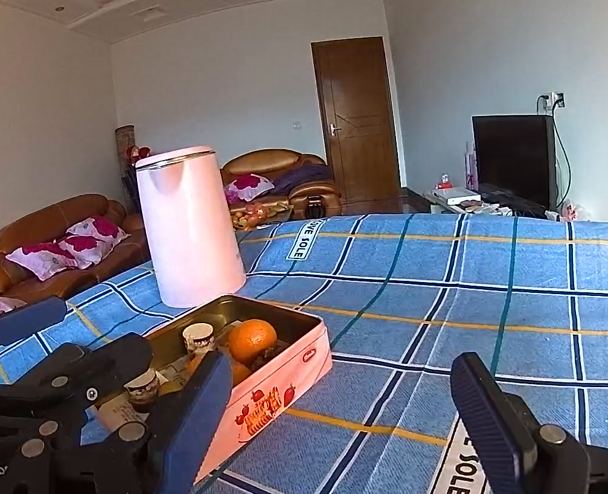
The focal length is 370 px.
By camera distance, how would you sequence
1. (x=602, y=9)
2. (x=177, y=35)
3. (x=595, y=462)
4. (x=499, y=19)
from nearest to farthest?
1. (x=595, y=462)
2. (x=602, y=9)
3. (x=499, y=19)
4. (x=177, y=35)

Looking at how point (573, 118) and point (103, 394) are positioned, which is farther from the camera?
point (573, 118)

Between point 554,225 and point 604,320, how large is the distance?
0.548 ft

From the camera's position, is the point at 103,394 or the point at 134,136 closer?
the point at 103,394

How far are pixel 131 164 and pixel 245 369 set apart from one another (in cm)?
429.3

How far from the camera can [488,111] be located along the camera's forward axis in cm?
209.9

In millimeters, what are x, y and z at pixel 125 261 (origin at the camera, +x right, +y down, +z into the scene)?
(-1286, 92, 2447)

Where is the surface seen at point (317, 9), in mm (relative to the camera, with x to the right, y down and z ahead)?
(101, -2888, 3861)

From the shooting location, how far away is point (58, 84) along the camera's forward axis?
3017mm

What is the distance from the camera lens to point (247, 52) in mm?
3994

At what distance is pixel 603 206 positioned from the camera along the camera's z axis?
1.182 metres

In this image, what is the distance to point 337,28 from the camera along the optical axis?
3952 mm

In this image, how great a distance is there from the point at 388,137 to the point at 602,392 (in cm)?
450.2

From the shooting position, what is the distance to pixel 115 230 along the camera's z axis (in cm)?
289.9

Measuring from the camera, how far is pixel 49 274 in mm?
1927

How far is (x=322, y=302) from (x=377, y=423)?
0.217 m

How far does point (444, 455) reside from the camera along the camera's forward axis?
201 millimetres

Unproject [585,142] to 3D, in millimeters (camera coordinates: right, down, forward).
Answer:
(1211, -476, 1227)

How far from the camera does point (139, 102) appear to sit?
410.1 centimetres

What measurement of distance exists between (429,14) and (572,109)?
1.937m

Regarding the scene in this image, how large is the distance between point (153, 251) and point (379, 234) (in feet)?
1.074

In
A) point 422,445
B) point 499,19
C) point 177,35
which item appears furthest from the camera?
point 177,35

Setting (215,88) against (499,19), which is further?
(215,88)
